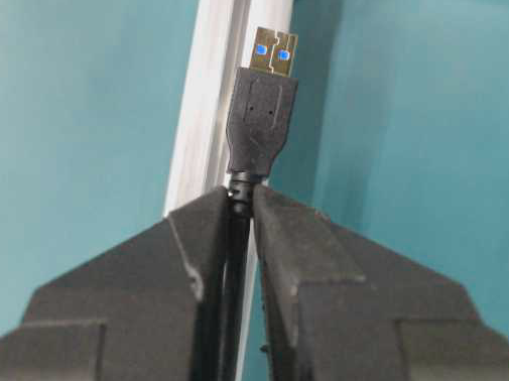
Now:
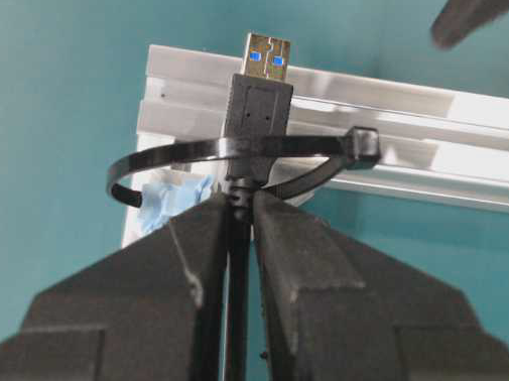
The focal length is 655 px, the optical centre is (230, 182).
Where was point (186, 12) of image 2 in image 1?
out of view
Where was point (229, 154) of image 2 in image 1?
moved
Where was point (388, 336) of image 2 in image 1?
on the gripper
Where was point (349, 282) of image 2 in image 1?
on the gripper
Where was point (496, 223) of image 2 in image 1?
out of view
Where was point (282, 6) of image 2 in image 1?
out of view
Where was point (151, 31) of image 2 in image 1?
out of view
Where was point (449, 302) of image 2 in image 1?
on the gripper
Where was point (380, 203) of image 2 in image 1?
out of view
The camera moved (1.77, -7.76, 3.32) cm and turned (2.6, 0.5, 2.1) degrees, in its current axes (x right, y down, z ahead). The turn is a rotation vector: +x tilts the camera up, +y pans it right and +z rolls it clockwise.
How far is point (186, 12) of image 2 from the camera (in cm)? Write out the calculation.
In image 1: out of view, so can't triangulate
Depth ~ 22.2 cm
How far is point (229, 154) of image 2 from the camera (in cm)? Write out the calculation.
In image 1: it moved, so can't triangulate
Depth ~ 15.0 cm
